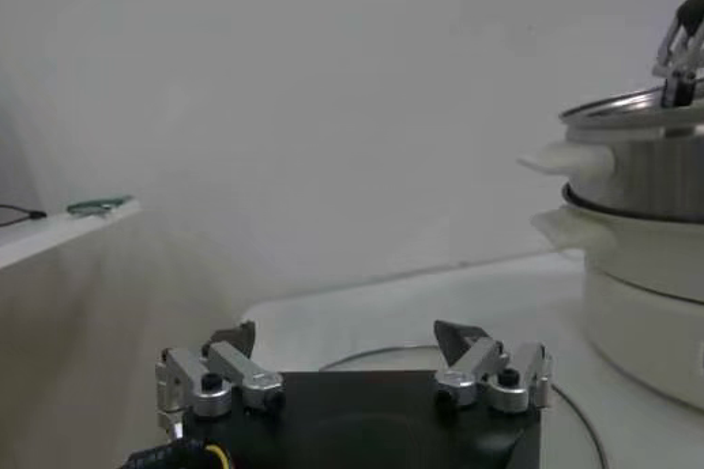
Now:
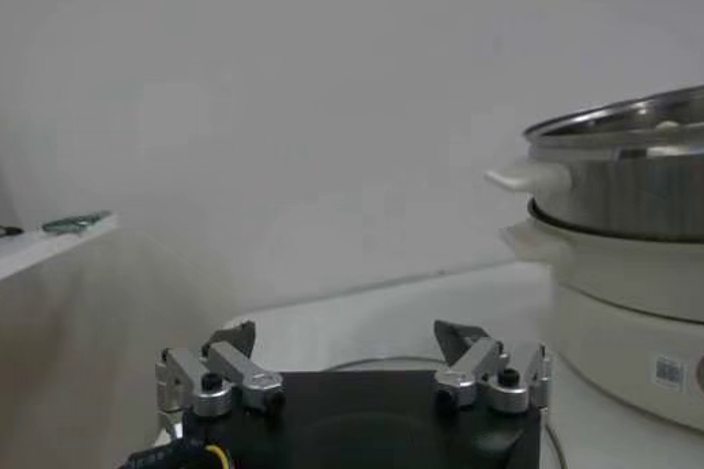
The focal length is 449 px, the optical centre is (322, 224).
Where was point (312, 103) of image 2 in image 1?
[336, 89]
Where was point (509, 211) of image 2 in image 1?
[536, 201]
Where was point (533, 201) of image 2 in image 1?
[567, 186]
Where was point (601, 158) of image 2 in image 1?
[645, 138]
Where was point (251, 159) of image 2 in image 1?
[273, 145]
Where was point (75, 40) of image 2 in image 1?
[99, 23]
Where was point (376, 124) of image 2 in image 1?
[401, 110]
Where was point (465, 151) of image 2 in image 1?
[491, 139]
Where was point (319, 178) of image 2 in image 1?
[341, 165]
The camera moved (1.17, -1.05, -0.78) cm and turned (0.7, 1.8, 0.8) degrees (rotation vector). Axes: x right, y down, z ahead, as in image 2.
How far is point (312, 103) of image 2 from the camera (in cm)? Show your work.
Same point in image 1: (336, 89)
Lens distortion: small
With the camera's turn undone = (336, 89) rotated by (-0.7, -1.8, -0.8) degrees = (320, 95)
Disparity in x = 320 − 312 = 8 px, too small to triangulate
Depth ≈ 66.1 cm
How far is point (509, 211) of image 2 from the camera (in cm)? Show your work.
Same point in image 1: (536, 201)
Lens distortion: small
With the camera's turn undone = (536, 201) rotated by (-0.7, -1.8, -0.8) degrees = (519, 204)
Disparity in x = 519 − 509 = 10 px
Pixels from centre = 519 − 322 = 197 px
Depth = (focal length × move right − pixels from centre × move ahead) / disparity = (449 × 1.17 − 197 × (-0.78)) / 10 = (525.33 − (-153.66)) / 10 = 678.99 / 10 = 67.9 cm
